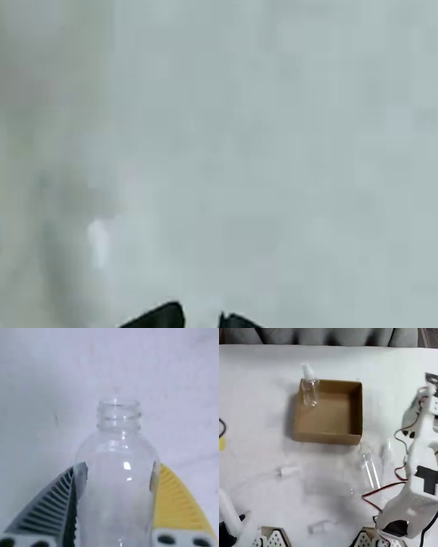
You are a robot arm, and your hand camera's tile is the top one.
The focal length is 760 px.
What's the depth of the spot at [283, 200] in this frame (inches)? 7.1
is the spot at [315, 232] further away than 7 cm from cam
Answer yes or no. Yes.
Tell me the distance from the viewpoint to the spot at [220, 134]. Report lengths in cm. 17.7
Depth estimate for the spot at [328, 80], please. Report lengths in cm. 17.1
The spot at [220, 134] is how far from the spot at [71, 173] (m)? 0.037
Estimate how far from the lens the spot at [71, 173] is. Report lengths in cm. 18.2
